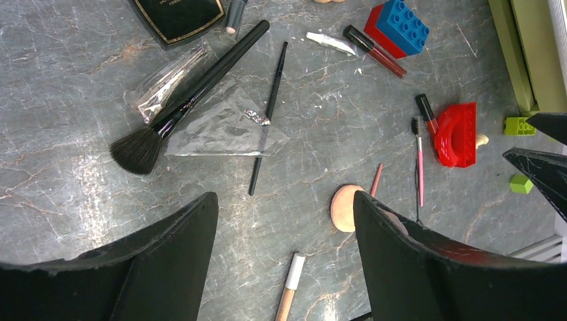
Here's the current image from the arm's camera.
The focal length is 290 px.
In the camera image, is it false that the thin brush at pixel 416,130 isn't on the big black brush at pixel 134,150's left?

no

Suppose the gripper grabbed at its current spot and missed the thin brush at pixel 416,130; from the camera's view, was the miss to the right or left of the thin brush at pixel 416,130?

left

